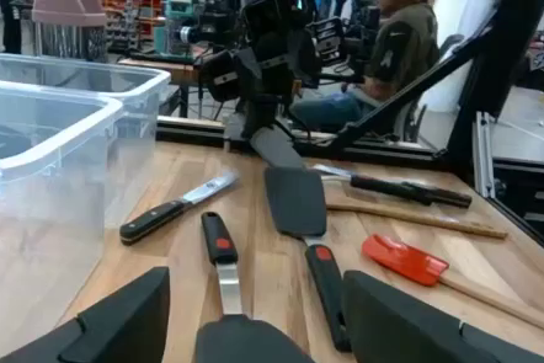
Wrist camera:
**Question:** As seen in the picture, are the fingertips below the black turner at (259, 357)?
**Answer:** No

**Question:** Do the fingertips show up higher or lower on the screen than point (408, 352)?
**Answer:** Higher

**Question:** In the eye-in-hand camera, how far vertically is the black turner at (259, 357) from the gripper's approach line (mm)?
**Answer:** Down: 122 millimeters

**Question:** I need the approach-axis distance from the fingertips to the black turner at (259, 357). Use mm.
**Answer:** 128 millimeters

